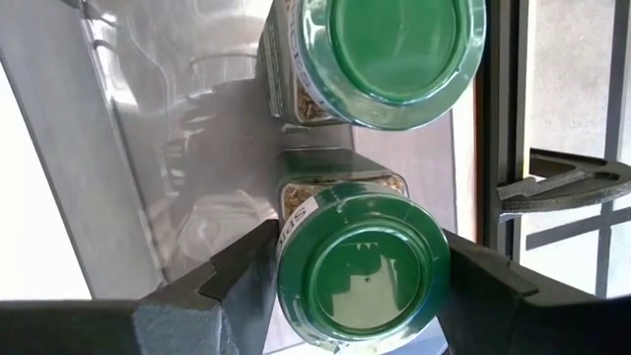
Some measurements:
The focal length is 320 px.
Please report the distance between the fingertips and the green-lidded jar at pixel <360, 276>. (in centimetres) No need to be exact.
3

